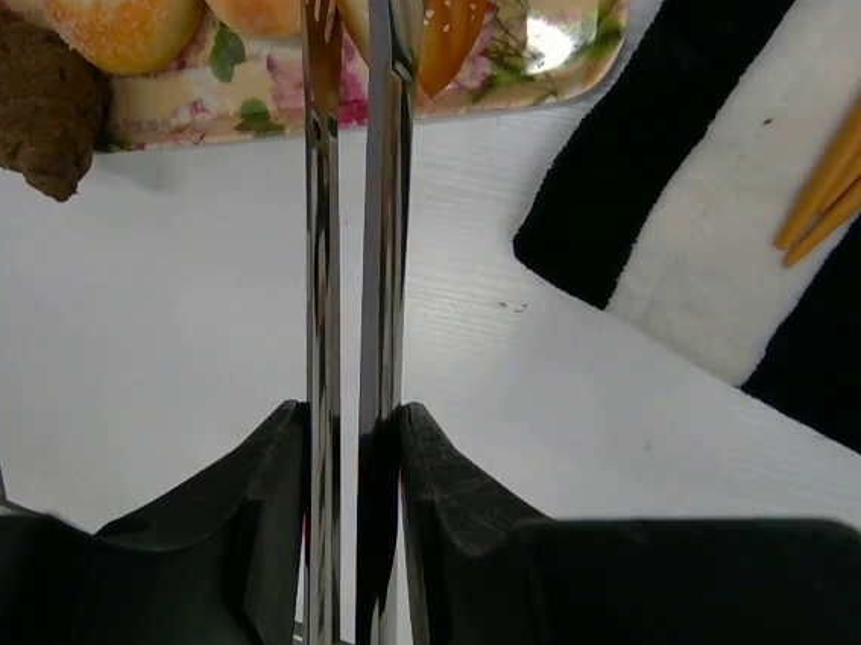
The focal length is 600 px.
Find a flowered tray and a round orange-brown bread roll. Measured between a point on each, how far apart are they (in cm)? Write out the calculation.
Flowered tray: at (551, 34), depth ≈ 21.8 cm
Round orange-brown bread roll: at (126, 22), depth ≈ 24.2 cm
Offset in the image plane ≈ 16.9 cm
Depth offset = 24.2 - 21.8 = 2.4 cm
Straight-line distance = √(offset in the image plane² + depth offset²) = √(16.9² + 2.4²) = 17.1 cm
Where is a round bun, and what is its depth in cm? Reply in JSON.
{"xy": [258, 3], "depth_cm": 21.7}
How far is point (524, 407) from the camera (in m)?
0.28
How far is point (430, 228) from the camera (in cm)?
26.3
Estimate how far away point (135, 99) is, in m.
0.29
